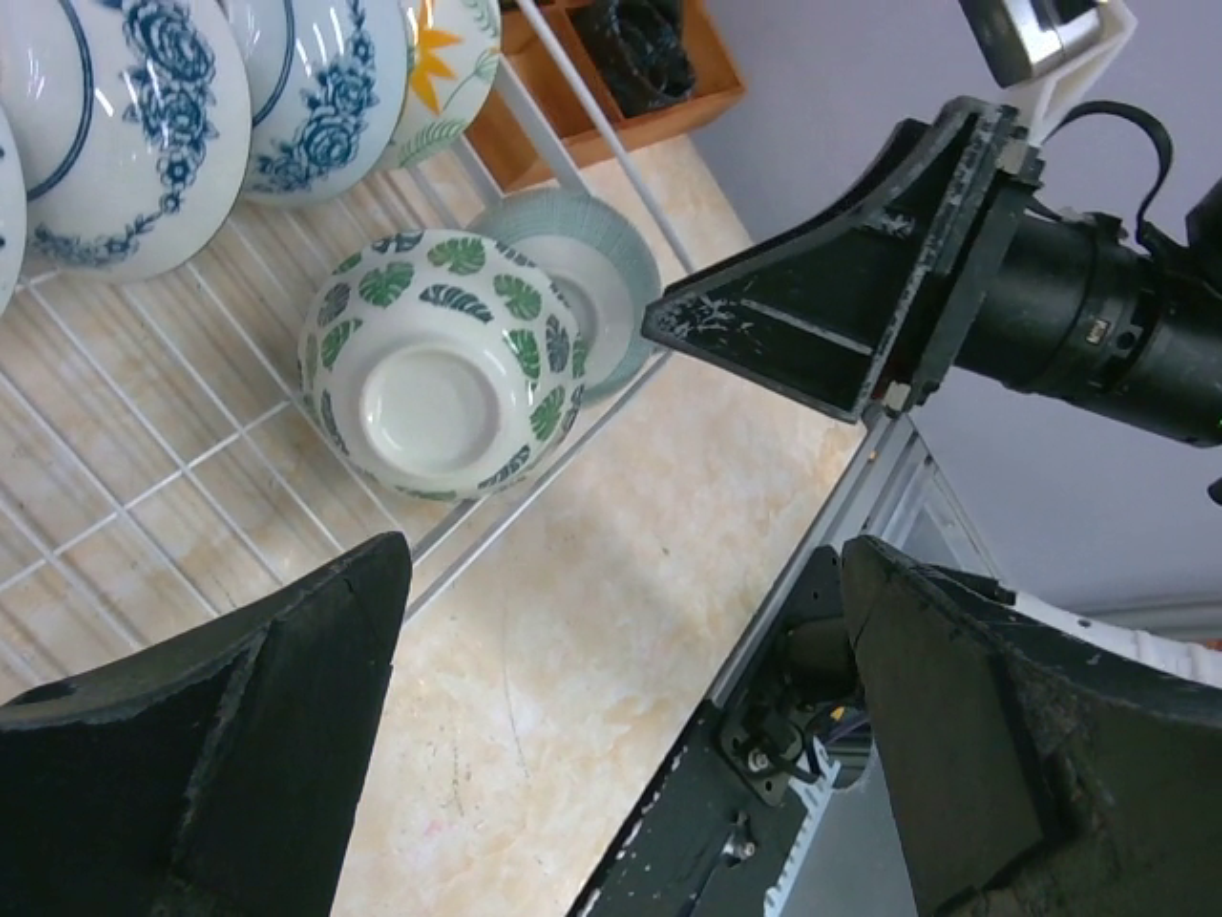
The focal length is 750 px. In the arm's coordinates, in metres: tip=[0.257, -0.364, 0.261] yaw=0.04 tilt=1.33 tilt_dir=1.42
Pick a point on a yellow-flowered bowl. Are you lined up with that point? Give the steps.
Yellow-flowered bowl: pixel (451, 33)
Spot straight below the gripper: (296, 670)
Error right in the picture ≈ -0.014 m (measured in the arm's xy plane; from this camera angle, the point appears right of the landing spot)
Error up in the picture ≈ 0.249 m
Picture right, in the arm's axes = (cos(yaw), sin(yaw)) = (cos(0.04), sin(0.04)) = (0.999, 0.040)
Picture up, in the arm's axes = (-sin(yaw), cos(yaw)) = (-0.040, 0.999)
Move = error right × picture right + error up × picture up = -0.014 × (0.999, 0.040) + 0.249 × (-0.040, 0.999) = (-0.024, 0.248) m
Target = tip + move = (0.257, -0.364) + (-0.024, 0.248) = (0.233, -0.116) m
Length of the move = √((-0.024)² + 0.248²) = 0.249 m
Lined up (within 0.02 m)? 0.249 ≥ 0.02, so no
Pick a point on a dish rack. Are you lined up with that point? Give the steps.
Dish rack: pixel (176, 488)
Spot straight below the gripper: (296, 670)
Error right in the picture ≈ -0.063 m
Error up in the picture ≈ 0.072 m
Picture right, in the arm's axes = (cos(yaw), sin(yaw)) = (cos(0.04), sin(0.04)) = (0.999, 0.040)
Picture up, in the arm's axes = (-sin(yaw), cos(yaw)) = (-0.040, 0.999)
Move = error right × picture right + error up × picture up = -0.063 × (0.999, 0.040) + 0.072 × (-0.040, 0.999) = (-0.066, 0.069) m
Target = tip + move = (0.257, -0.364) + (-0.066, 0.069) = (0.191, -0.295) m
Length of the move = √((-0.066)² + 0.069²) = 0.095 m
Lined up (within 0.02 m)? 0.095 ≥ 0.02, so no
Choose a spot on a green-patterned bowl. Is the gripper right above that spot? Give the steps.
Green-patterned bowl: pixel (443, 348)
Spot straight below the gripper: (296, 670)
Error right in the picture ≈ -0.001 m
Error up in the picture ≈ 0.100 m
Picture right, in the arm's axes = (cos(yaw), sin(yaw)) = (cos(0.04), sin(0.04)) = (0.999, 0.040)
Picture up, in the arm's axes = (-sin(yaw), cos(yaw)) = (-0.040, 0.999)
Move = error right × picture right + error up × picture up = -0.001 × (0.999, 0.040) + 0.100 × (-0.040, 0.999) = (-0.005, 0.100) m
Target = tip + move = (0.257, -0.364) + (-0.005, 0.100) = (0.252, -0.264) m
Length of the move = √((-0.005)² + 0.100²) = 0.100 m
Lined up (within 0.02 m)? 0.100 ≥ 0.02, so no
